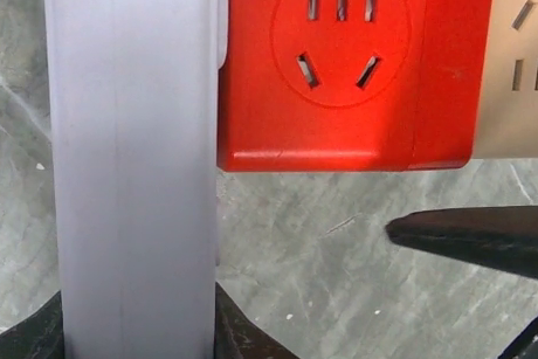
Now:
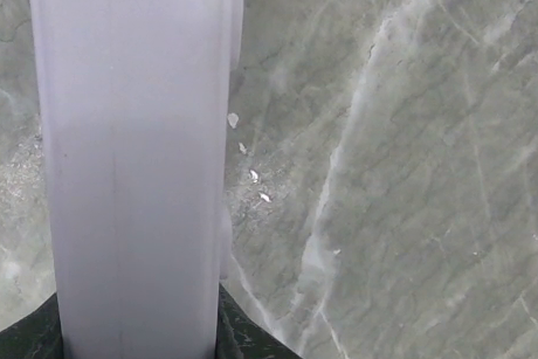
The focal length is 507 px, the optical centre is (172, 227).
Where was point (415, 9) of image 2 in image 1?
out of view
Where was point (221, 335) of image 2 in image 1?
on the gripper
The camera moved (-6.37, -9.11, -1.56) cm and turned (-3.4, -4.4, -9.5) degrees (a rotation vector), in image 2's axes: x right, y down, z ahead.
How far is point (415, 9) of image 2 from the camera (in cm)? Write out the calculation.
Match in image 1: out of view, so can't triangulate
Depth by eye ≈ 15.2 cm
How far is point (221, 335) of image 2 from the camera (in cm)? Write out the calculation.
Match in image 1: it moves with the camera, so can't triangulate
Depth by eye ≈ 10.0 cm
